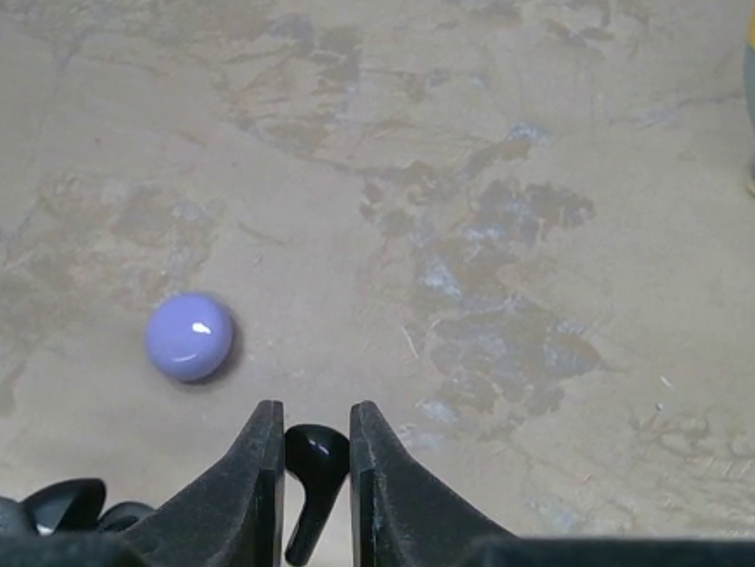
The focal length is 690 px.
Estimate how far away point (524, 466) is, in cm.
32.3
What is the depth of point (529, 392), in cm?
33.4
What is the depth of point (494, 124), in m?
0.392
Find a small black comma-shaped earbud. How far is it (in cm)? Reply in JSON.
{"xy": [310, 461], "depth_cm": 14.5}
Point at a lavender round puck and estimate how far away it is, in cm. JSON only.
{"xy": [190, 338], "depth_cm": 36.5}
